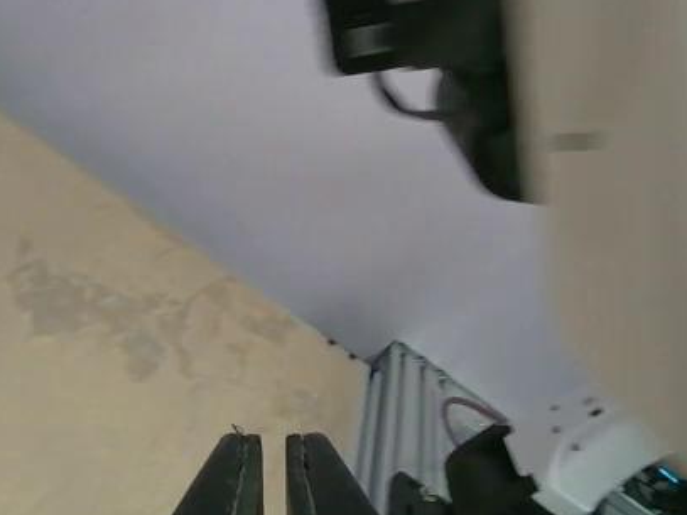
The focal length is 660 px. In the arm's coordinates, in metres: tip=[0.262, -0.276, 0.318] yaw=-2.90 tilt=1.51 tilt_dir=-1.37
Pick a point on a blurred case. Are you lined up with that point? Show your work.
Blurred case: at (669, 149)
Where the gripper would land if it went straight down: below the picture
Error right in the picture ≈ 0.013 m
Error up in the picture ≈ 0.004 m
Picture right, in the arm's axes = (cos(yaw), sin(yaw)) = (cos(-2.90), sin(-2.90)) = (-0.971, -0.239)
Picture up, in the arm's axes = (-sin(yaw), cos(yaw)) = (0.239, -0.971)
Move = error right * picture right + error up * picture up = 0.013 * (-0.971, -0.239) + 0.004 * (0.239, -0.971) = (-0.012, -0.007) m
Goal = tip + move = (0.262, -0.276) + (-0.012, -0.007) = (0.250, -0.283) m
Length of the move = sqrt((-0.012)^2 + (-0.007)^2) = 0.014 m
Lined up (within 0.02 m)? 0.014 < 0.02, so yes
